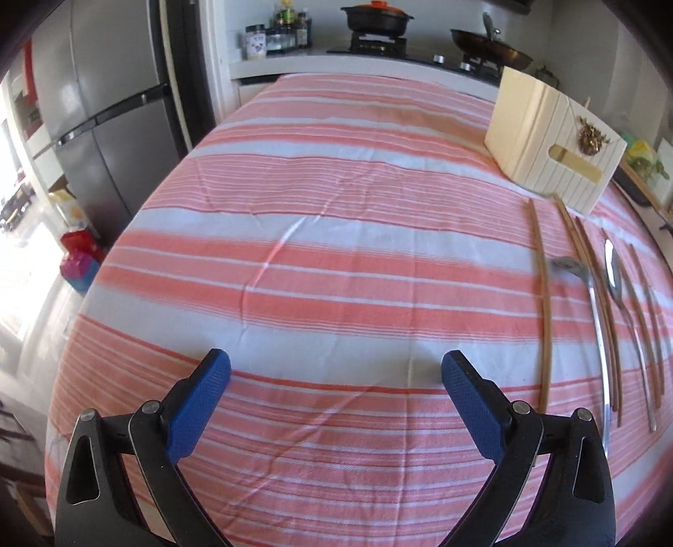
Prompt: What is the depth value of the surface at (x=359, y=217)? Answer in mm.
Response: 172 mm

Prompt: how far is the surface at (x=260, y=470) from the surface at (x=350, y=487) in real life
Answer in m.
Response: 0.038 m

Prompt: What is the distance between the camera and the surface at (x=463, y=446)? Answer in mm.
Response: 89 mm

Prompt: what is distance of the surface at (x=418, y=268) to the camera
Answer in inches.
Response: 5.8 in

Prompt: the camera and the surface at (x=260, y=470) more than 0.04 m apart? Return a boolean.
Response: True

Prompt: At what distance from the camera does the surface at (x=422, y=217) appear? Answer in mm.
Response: 174 mm

